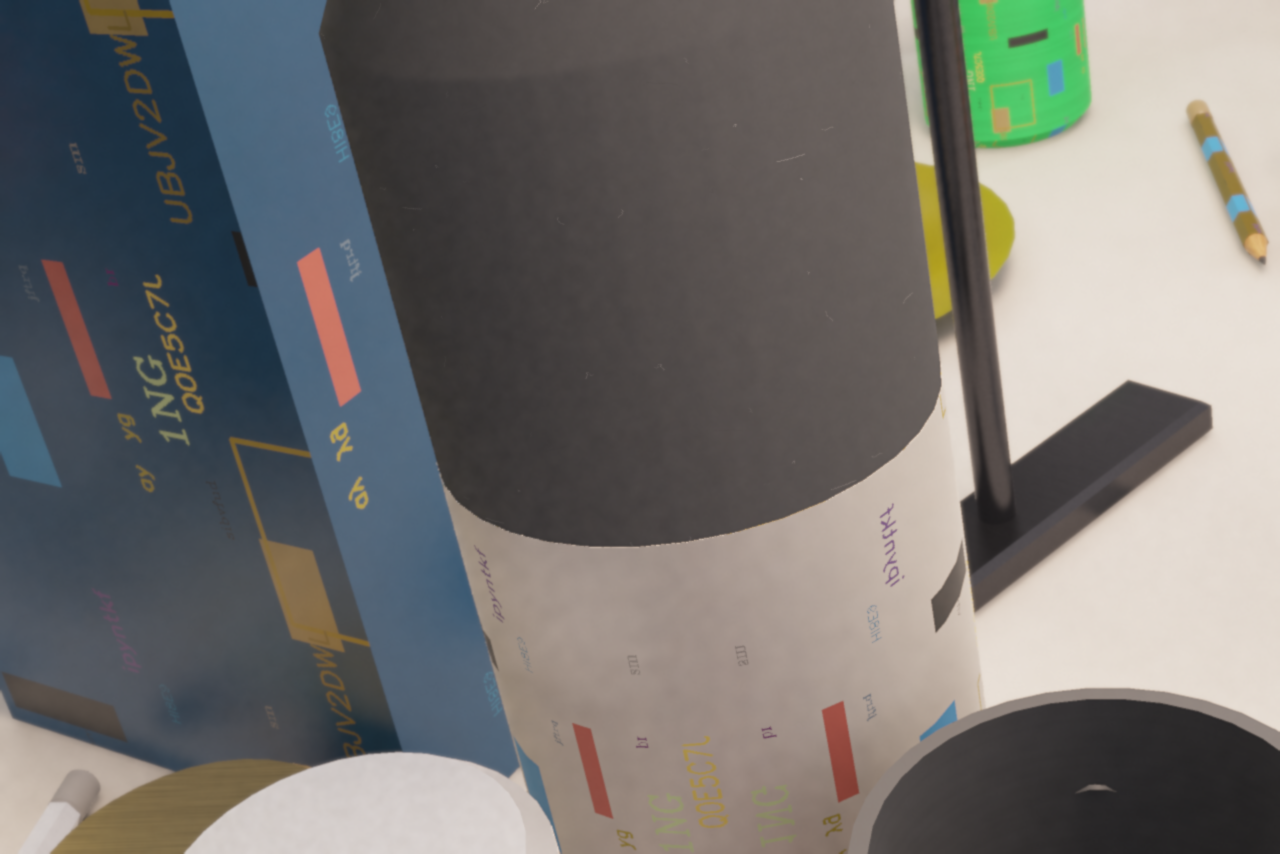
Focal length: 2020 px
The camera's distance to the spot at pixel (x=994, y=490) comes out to 54.9 centimetres.
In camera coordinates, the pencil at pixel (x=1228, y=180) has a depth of 72.2 centimetres.
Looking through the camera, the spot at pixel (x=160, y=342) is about 44.8 centimetres away.
